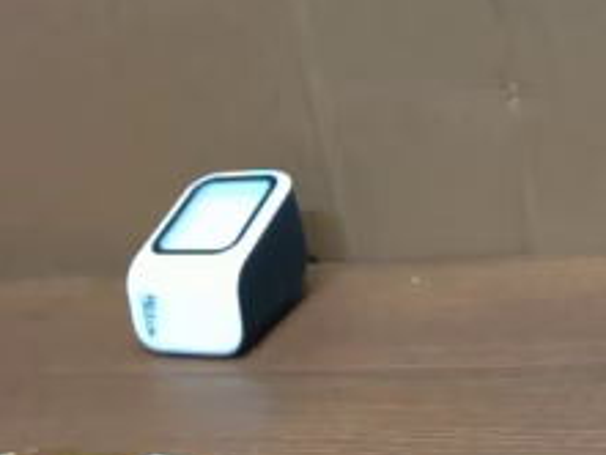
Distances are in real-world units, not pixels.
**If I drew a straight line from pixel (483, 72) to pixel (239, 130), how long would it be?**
200 millimetres

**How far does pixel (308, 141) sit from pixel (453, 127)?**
115 millimetres

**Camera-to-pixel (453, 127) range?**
627 millimetres

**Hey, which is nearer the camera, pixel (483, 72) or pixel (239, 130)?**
pixel (483, 72)

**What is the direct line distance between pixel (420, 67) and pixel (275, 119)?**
124 millimetres

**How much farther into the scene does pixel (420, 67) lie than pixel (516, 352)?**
113 millimetres

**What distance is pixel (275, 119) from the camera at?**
687 millimetres

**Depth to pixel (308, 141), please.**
682 millimetres

